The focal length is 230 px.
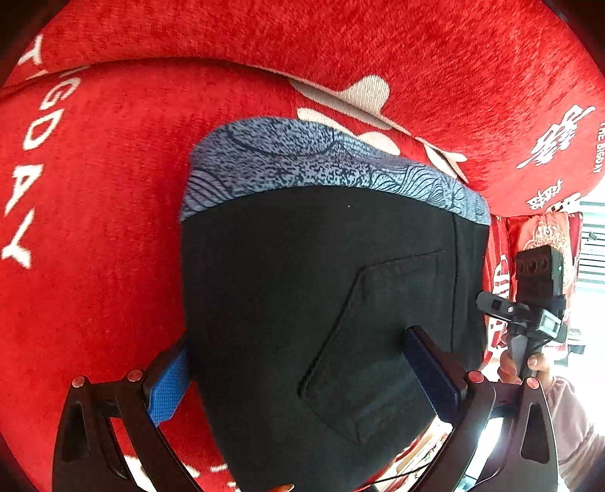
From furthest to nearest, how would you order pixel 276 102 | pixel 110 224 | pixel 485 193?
pixel 485 193 → pixel 276 102 → pixel 110 224

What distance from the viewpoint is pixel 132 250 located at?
9.4cm

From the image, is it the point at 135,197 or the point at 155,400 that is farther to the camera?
the point at 135,197

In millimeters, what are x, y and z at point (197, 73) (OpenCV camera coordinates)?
(-72, -125, 109)

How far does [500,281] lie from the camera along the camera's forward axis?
1.471ft

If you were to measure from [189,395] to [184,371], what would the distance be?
3.2cm

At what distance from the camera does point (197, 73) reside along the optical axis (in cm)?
10.9

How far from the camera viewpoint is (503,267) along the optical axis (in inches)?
17.70

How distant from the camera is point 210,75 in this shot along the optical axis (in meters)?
0.11

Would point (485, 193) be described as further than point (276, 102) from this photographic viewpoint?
Yes

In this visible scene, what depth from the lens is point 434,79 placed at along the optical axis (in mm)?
112

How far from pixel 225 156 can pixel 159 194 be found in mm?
46

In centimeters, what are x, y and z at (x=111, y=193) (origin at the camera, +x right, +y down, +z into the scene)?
(-10.2, -3.4, 8.8)

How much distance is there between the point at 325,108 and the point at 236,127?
0.350 ft

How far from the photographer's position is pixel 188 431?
0.10 meters

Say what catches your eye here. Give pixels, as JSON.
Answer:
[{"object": "blue patterned waistband", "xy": [321, 159]}, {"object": "red sofa seat", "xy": [94, 226]}, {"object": "red backrest", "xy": [264, 34]}]

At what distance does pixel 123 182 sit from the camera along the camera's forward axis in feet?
0.30

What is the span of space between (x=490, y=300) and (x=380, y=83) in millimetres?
289
